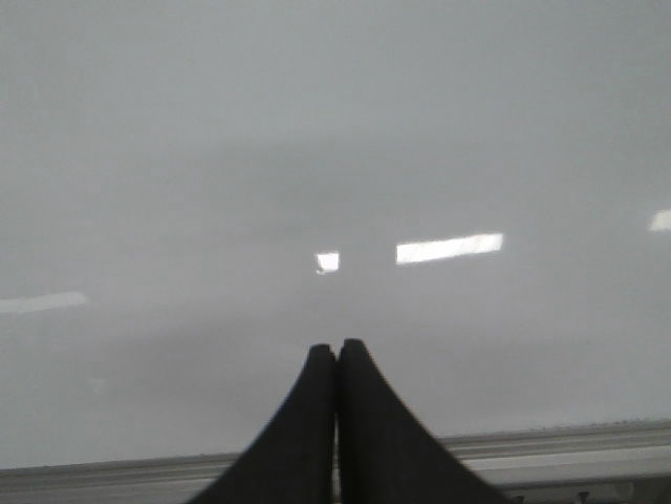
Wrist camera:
1. Quick one: depth of the spot at pixel (326, 403)?
A. 15 centimetres
B. 5 centimetres
C. 9 centimetres
C. 9 centimetres
2. What's the distance to the spot at pixel (394, 477) from the camera position?
A. 7 centimetres
B. 11 centimetres
A. 7 centimetres
3. Which has more distance from the camera: the spot at pixel (386, 470) or the spot at pixel (379, 389)?
A. the spot at pixel (386, 470)
B. the spot at pixel (379, 389)
B. the spot at pixel (379, 389)
4. I'd like the distance from the camera to the spot at pixel (344, 449).
A. 5 centimetres
B. 9 centimetres
C. 16 centimetres
B. 9 centimetres
5. How far from the spot at pixel (394, 477) is the spot at pixel (325, 418)?
A. 2 centimetres
B. 5 centimetres
C. 3 centimetres
A. 2 centimetres
6. Say the depth of the spot at pixel (325, 418).
A. 4 centimetres
B. 8 centimetres
B. 8 centimetres
7. Compute the depth of the spot at pixel (365, 449) in camera coordinates.
A. 3 centimetres
B. 7 centimetres
B. 7 centimetres
8. Could you work out the distance between the spot at pixel (326, 403) and the spot at pixel (379, 389)? I need it in cm. A rough figure will do.
1 centimetre
